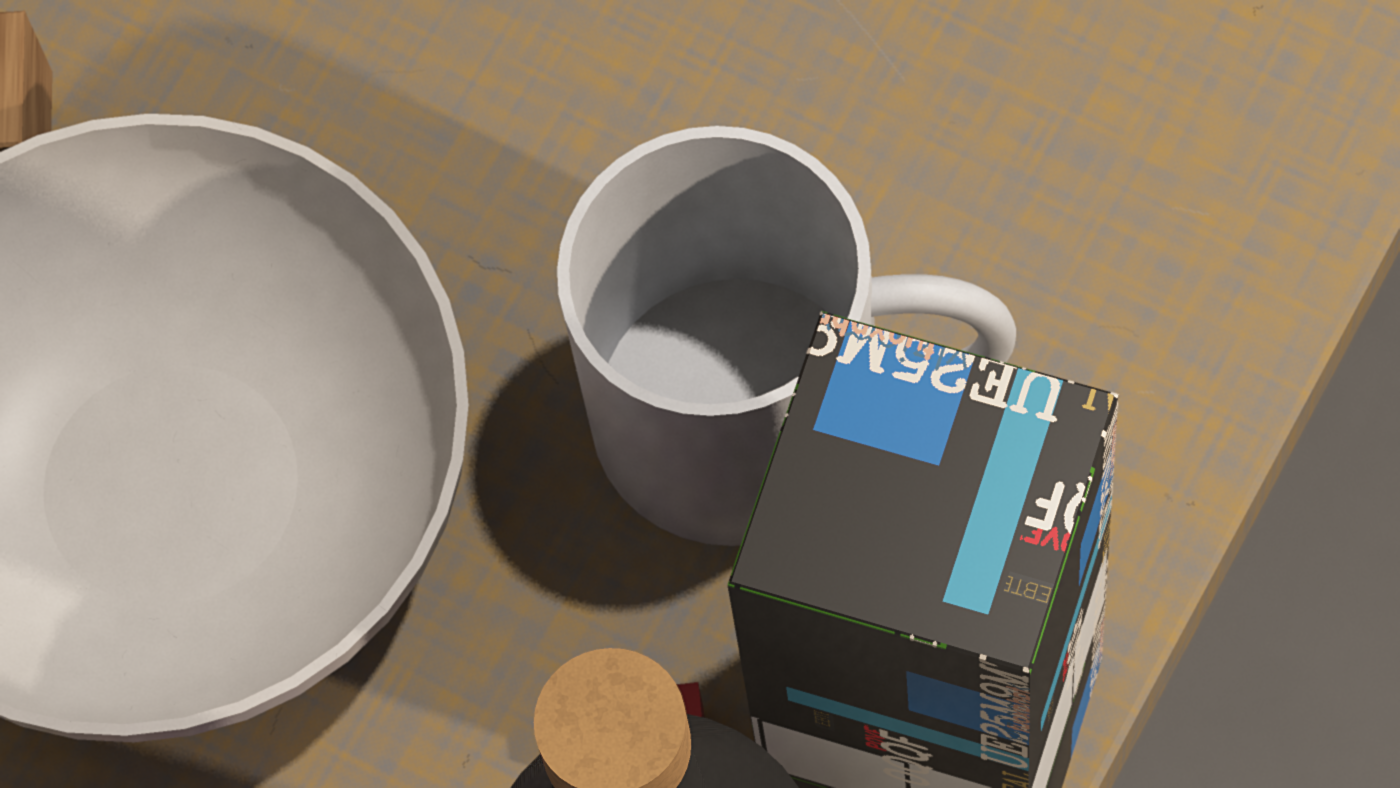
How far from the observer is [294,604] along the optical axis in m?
1.219

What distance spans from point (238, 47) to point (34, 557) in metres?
0.162

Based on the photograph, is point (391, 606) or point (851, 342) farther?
point (391, 606)

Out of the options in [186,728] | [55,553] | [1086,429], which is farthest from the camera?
[55,553]

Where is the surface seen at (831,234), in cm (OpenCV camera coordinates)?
(3.4, -4.2, 118.6)

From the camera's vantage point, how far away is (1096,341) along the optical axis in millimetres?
1241

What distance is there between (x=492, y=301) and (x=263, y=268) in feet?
0.209

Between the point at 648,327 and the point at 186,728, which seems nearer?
the point at 186,728

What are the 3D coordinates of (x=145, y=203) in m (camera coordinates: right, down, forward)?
(-0.152, -0.052, 1.244)

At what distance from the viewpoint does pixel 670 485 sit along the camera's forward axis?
3.905ft

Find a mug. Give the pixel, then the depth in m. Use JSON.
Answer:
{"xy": [720, 313], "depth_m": 1.246}

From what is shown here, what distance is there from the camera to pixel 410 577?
3.837 feet

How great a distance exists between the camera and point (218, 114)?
128.2 centimetres

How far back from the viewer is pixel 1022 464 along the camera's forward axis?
3.349ft

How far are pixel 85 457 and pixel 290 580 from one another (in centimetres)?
6.9

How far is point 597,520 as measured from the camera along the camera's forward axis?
123.1cm

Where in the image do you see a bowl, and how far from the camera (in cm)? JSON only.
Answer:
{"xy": [207, 424], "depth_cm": 124.4}

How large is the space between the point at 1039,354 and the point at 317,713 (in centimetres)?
21.9

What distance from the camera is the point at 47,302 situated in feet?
4.099
